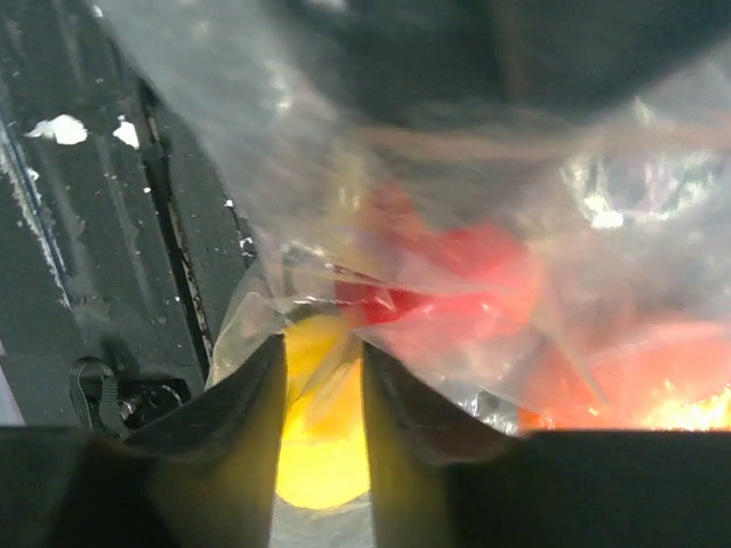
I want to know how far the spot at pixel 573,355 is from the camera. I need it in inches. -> 8.2 in.
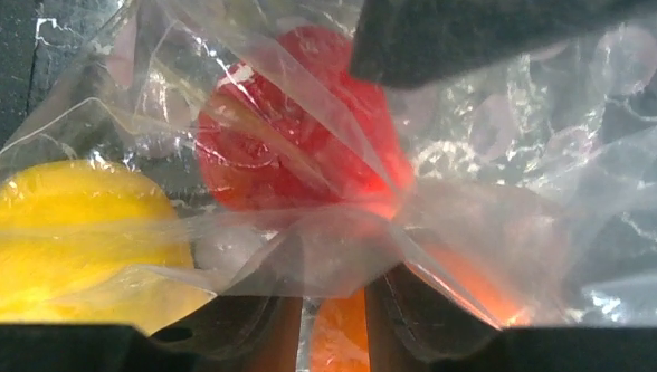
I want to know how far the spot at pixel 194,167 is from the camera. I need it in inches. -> 6.4 in.
